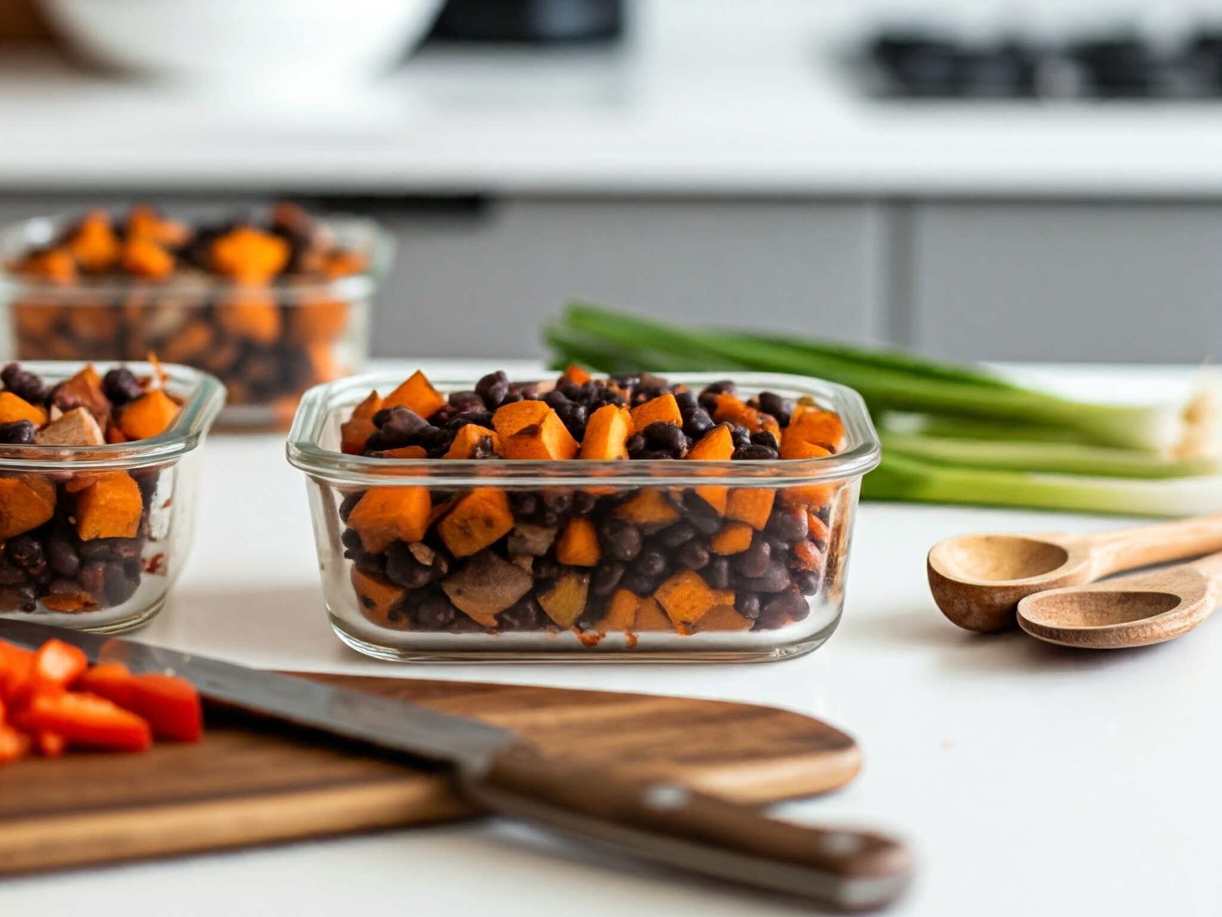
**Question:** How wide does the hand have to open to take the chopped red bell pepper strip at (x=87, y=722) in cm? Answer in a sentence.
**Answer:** The width of the chopped red bell pepper strip at (x=87, y=722) is 1.3 cm.

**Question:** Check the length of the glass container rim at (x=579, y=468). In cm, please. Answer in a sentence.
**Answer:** Taking its longest dimension, the glass container rim at (x=579, y=468) measures about 17.0 cm.

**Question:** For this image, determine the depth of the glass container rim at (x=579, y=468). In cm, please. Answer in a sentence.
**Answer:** The camera is separated from the glass container rim at (x=579, y=468) by 66.1 cm.

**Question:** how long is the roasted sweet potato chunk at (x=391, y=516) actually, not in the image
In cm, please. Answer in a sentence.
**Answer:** From one end to the other, the roasted sweet potato chunk at (x=391, y=516) is roughly 2.4 cm.

